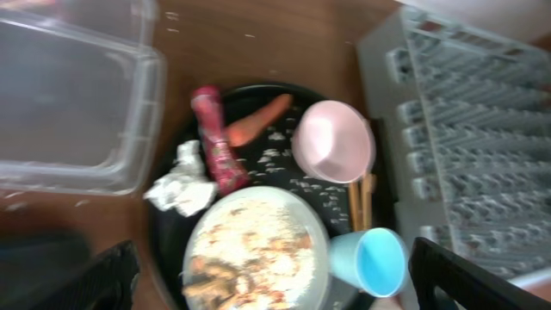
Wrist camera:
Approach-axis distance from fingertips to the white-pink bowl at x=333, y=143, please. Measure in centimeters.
33.9 cm.
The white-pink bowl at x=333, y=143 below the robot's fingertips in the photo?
No.
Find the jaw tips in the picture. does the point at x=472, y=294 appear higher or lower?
Lower.
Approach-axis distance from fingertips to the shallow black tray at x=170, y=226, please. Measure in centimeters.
18.0 cm.
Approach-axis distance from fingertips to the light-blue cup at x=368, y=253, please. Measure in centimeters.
20.5 cm.
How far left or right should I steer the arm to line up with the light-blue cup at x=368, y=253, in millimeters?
123 mm to the right.
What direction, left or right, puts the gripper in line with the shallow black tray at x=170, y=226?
Left.
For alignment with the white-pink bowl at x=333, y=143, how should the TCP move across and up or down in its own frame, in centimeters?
9.1 cm to the right / 10.7 cm down.
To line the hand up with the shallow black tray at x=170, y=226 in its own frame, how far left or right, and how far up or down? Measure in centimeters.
12.1 cm to the left / 14.3 cm down.
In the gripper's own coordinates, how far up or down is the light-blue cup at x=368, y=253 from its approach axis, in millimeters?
209 mm down.
